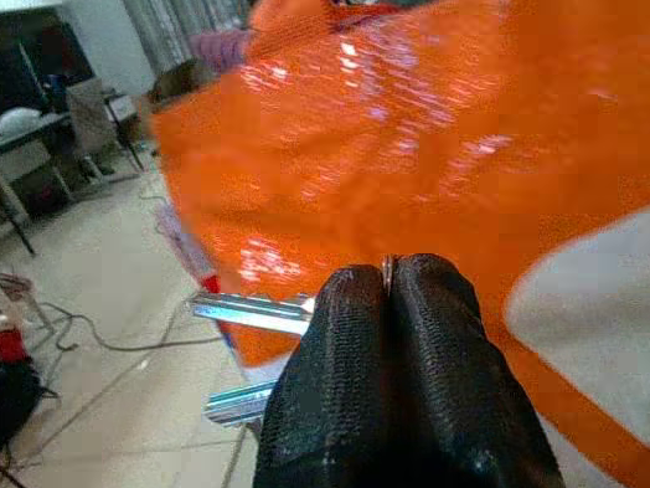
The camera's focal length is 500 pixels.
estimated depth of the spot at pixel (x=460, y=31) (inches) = 5.9
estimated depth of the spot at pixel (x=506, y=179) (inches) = 6.4
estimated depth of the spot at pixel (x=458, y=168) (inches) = 6.5
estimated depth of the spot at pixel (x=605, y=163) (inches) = 5.9
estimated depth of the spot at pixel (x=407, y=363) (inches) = 2.7
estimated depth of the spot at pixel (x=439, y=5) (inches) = 5.9
